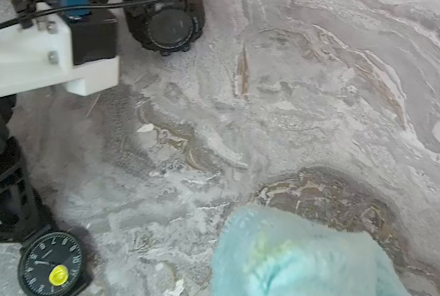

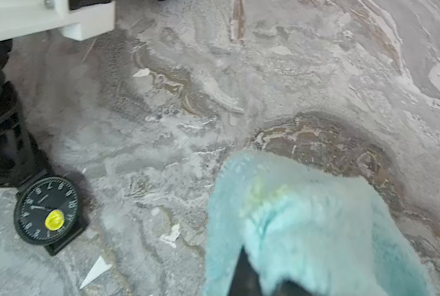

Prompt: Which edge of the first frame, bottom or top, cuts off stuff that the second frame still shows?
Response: bottom

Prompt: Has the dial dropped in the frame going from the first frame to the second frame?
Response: no

